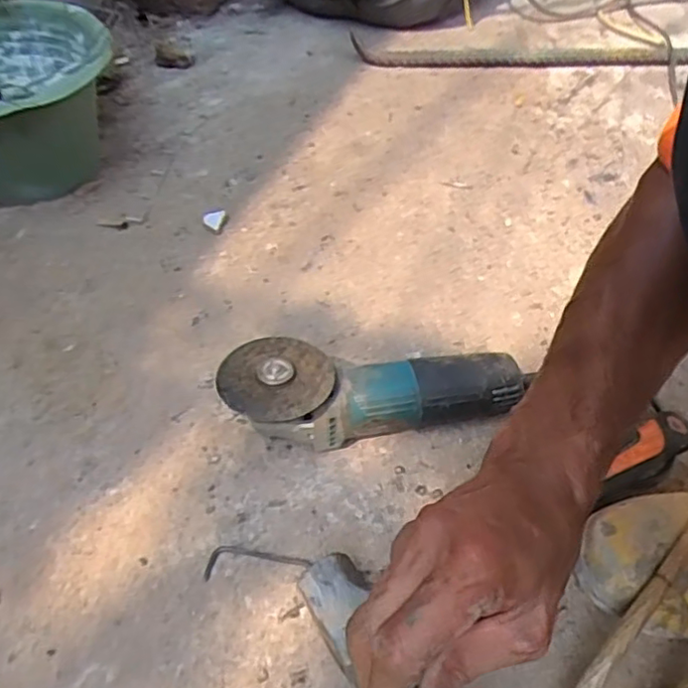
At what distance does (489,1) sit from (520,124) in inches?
19.65

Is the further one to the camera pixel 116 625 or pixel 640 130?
pixel 640 130

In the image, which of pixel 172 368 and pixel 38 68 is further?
pixel 38 68

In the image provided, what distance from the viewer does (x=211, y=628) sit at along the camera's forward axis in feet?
1.53

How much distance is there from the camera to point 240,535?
51.7 cm

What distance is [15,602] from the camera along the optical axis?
483mm

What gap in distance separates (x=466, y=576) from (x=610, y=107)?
100.0cm

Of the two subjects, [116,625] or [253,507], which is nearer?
[116,625]

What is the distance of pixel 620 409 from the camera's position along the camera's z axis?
12.94 inches

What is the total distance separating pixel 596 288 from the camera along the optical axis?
0.37m

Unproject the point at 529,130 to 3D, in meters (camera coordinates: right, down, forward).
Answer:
(0.286, -0.327, 0.970)

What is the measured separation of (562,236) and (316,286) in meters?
0.32

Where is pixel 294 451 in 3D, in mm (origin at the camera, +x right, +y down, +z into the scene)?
(-45, 99, 573)

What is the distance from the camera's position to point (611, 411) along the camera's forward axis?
32.6 cm

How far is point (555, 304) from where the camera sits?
69.4 centimetres

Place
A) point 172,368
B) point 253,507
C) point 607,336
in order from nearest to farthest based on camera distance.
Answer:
point 607,336, point 253,507, point 172,368

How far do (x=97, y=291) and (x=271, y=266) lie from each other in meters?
0.20

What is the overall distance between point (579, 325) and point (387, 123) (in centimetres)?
69.8

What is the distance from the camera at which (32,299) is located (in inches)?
28.05

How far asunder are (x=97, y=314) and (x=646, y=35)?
111.4cm

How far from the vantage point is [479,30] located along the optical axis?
125.5 cm

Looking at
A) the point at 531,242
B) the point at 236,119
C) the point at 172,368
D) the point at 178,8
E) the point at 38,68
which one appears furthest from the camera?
the point at 178,8

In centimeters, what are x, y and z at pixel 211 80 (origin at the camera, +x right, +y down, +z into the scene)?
(-21.7, -43.2, 106.4)
